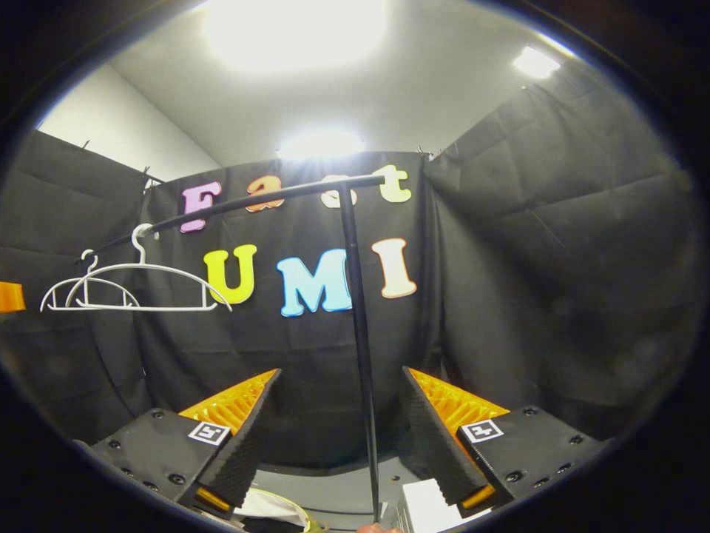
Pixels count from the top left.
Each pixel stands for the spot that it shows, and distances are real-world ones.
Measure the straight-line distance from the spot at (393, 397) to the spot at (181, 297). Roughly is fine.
1238mm
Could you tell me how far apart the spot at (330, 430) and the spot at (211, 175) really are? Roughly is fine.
1789mm
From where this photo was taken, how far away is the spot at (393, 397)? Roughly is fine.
999mm
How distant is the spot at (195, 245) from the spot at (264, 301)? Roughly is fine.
555mm
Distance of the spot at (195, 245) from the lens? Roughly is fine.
1093mm
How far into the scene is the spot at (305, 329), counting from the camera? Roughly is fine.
1036mm
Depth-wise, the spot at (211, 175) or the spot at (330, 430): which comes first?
The spot at (330, 430)
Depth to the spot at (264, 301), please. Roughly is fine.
1048mm
